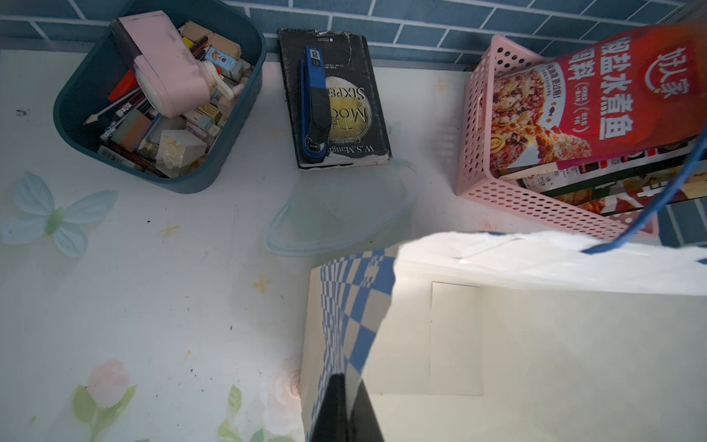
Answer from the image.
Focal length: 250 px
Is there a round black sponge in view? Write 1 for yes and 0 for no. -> 0
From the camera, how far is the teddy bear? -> I don't see a teddy bear.
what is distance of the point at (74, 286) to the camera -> Roughly 28.6 cm.
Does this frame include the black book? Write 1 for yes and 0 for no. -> 1
